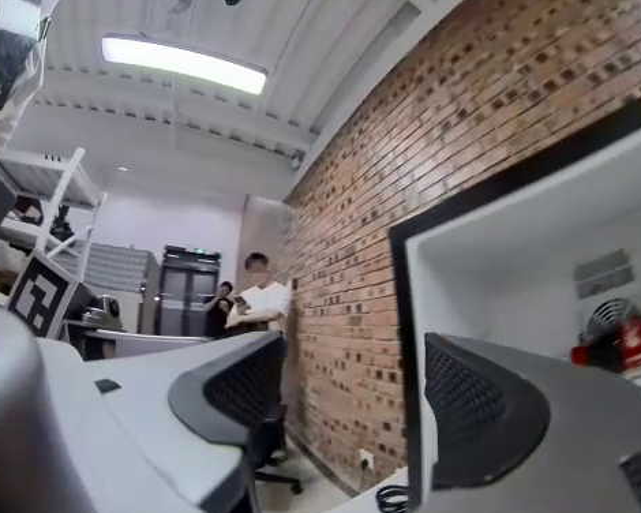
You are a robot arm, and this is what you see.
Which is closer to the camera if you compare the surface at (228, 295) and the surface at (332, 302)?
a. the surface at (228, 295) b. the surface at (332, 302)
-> b. the surface at (332, 302)
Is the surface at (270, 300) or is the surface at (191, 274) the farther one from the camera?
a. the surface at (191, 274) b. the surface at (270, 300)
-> a. the surface at (191, 274)
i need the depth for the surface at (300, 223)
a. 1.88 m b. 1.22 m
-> a. 1.88 m
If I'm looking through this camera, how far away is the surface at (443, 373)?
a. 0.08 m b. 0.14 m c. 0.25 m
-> a. 0.08 m
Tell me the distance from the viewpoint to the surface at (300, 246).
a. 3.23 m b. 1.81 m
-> b. 1.81 m
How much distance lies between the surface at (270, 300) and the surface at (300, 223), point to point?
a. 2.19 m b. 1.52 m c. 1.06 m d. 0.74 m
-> d. 0.74 m
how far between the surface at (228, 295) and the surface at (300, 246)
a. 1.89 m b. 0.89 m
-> a. 1.89 m
